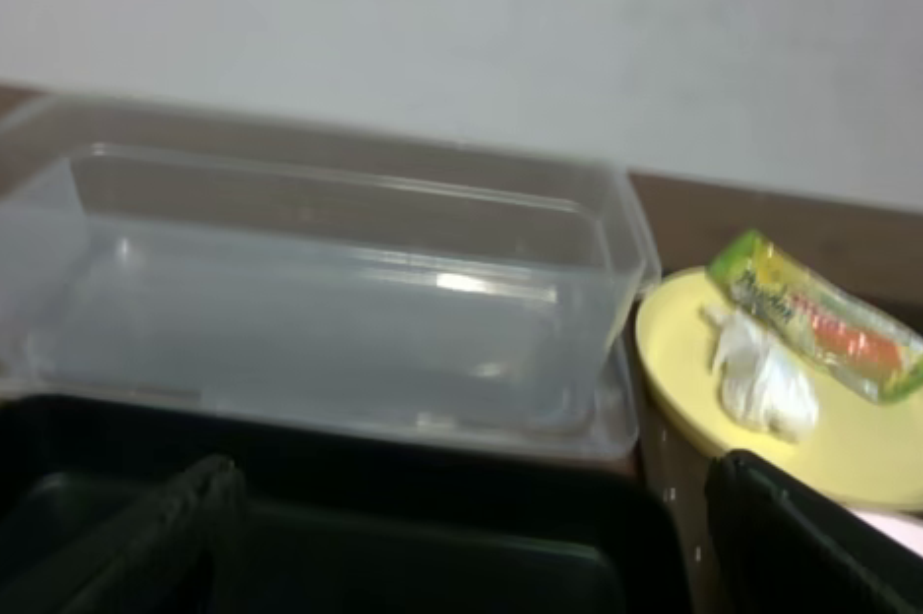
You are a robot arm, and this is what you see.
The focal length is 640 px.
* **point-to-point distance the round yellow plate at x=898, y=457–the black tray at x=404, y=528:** 10 in
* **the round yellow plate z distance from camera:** 13 in
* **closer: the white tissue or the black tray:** The black tray
